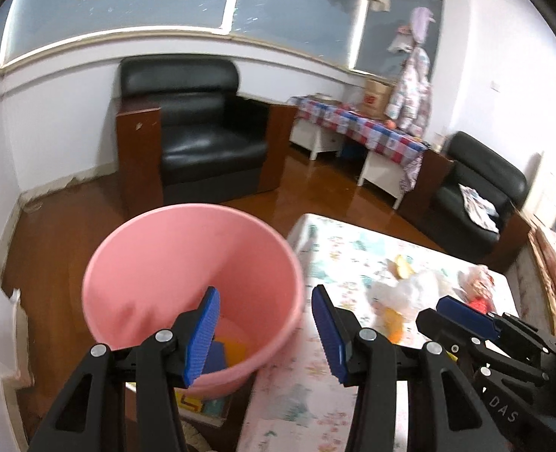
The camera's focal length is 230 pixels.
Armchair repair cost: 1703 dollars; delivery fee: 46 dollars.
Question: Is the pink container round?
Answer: Yes, the pink container is round.

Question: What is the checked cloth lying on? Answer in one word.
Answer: Table

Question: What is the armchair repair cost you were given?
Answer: The armchair repair cost is 1703 dollars.

Question: Could you tell me how far apart the checked cloth @ (363, 128) and the black armchair @ (201, 139) really are? Roughly is fine.
Answer: 47 in

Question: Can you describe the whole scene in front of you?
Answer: You are in a room with a dark brown floor, black armchairs with brown sides, and a table covered by a checked cloth near the back wall. A large pink round container stands in front of you, beside a surface with a white floral cover that has crumpled white and colorful items on it. Black and blue gripper fingers reach into view from the bottom and the right.

Question: what is distance of the pink bin @ (178, 264) to the camera
Roughly is fine.
Answer: 13 in

Question: the point at (147, 54) vs the point at (442, 278), which is further away
Answer: the point at (147, 54)

Question: Estimate how far from the lens the black armchair @ (201, 139) is. Roughly is fine.
Answer: 41 in

